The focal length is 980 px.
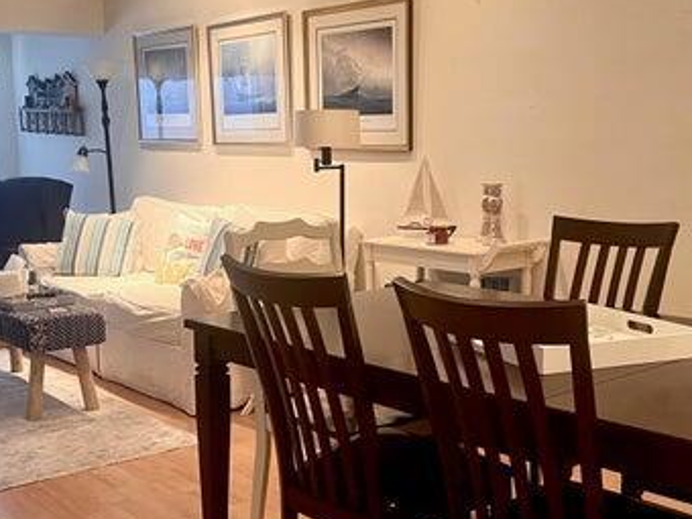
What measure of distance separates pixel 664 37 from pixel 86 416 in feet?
9.43

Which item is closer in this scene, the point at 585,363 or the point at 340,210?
the point at 585,363

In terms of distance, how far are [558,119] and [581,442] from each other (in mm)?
2580

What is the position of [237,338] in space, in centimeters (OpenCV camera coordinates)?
(-29, 21, 254)

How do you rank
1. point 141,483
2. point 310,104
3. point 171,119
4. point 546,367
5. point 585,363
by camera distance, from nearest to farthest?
point 585,363 → point 546,367 → point 141,483 → point 310,104 → point 171,119

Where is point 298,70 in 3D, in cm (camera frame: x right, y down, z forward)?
(-26, -101, 528)

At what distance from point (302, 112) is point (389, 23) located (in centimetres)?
64

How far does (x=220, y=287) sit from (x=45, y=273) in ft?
6.84

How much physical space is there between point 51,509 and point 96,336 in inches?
46.4

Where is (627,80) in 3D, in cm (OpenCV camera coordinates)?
(107, -68, 383)

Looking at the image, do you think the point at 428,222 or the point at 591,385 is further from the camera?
the point at 428,222

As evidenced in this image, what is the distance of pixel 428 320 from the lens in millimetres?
1812

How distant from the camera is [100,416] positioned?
4.37 meters

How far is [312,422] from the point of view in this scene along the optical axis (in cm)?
225

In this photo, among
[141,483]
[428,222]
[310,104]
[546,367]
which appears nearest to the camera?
[546,367]

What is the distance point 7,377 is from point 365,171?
84.9 inches

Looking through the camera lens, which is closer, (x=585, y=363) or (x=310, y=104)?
(x=585, y=363)

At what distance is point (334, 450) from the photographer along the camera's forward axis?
2.32m

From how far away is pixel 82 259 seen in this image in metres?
5.74

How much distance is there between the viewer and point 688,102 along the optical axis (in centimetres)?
365

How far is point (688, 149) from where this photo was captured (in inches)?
145

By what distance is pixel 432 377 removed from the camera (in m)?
1.90

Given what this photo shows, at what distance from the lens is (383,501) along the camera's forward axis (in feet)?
7.17
